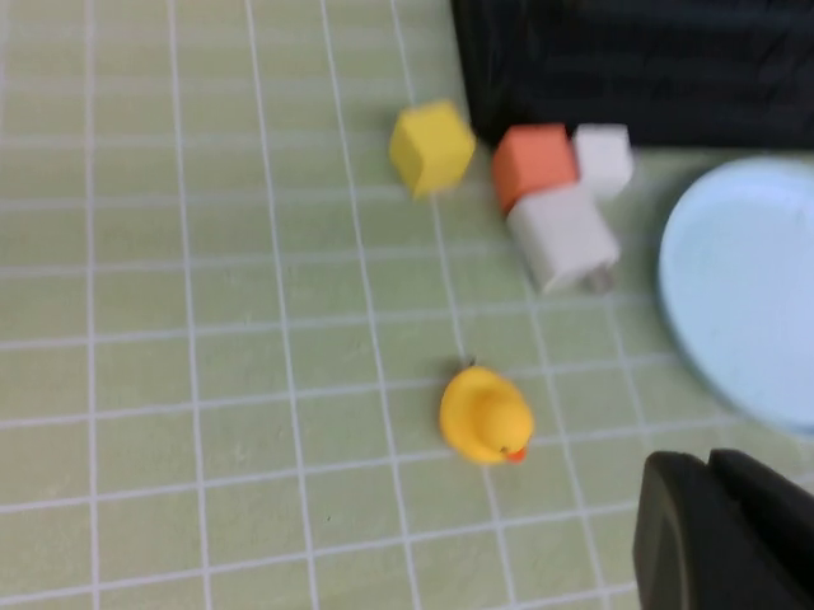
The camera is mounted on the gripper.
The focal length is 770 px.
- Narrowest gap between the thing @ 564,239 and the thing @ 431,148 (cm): 3.5
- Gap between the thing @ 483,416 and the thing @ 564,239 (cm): 6.9
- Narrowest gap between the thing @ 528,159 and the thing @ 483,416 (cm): 10.8
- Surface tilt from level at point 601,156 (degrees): 2
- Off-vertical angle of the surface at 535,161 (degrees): 87
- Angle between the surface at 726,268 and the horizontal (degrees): 0
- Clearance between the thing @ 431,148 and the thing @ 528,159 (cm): 1.9
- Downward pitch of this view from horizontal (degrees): 63
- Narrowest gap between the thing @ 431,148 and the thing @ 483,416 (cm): 11.5
